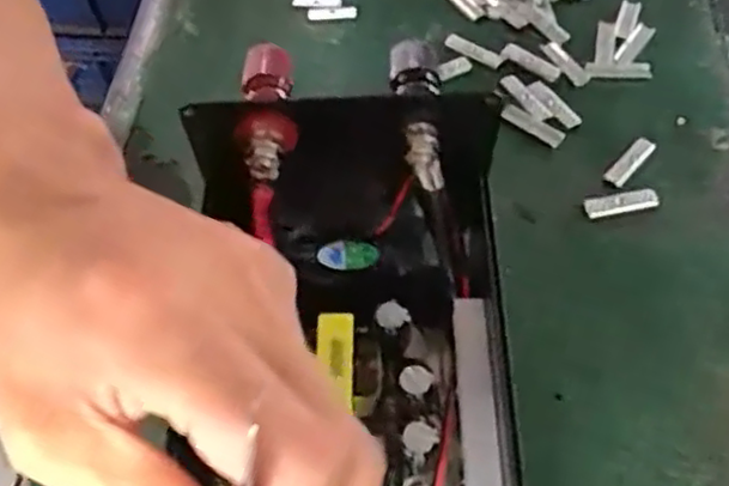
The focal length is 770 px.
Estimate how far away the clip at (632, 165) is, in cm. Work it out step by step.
Opposite edges: (649, 140), (610, 183)
Physical span ≈ 2.6 cm
Apparent span = √((649 − 610)² + (183 − 140)²) = 58 px
Distance from the camera = focal length × physical span / apparent span = 770 × 2.6 / 58 = 34.5 cm
